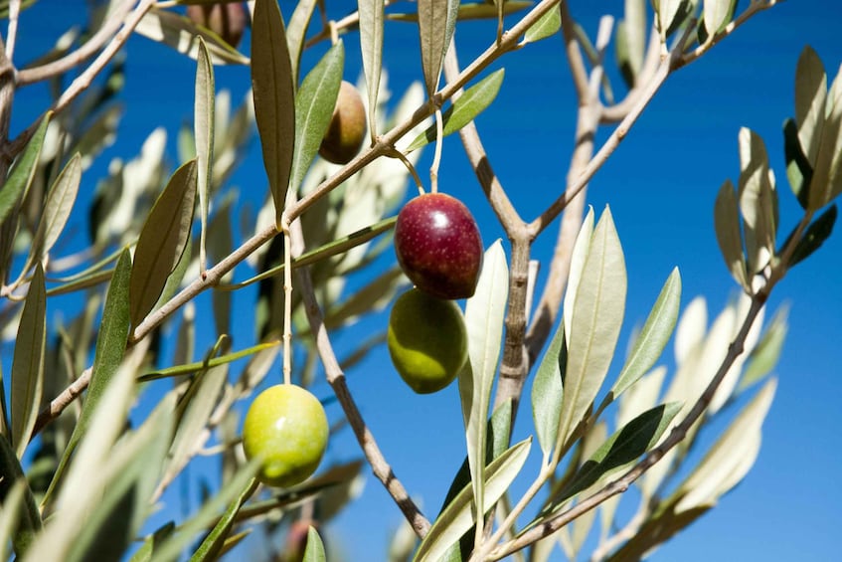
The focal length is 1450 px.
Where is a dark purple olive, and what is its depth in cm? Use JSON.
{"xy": [439, 246], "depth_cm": 28.7}
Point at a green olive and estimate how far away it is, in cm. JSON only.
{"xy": [285, 434], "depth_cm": 27.9}
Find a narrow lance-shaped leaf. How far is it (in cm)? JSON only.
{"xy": [483, 357], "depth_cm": 31.1}
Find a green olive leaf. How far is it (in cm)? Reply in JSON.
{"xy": [203, 140], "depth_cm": 29.8}
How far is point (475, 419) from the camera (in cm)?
30.8
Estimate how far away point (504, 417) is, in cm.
34.0
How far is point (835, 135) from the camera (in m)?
0.375
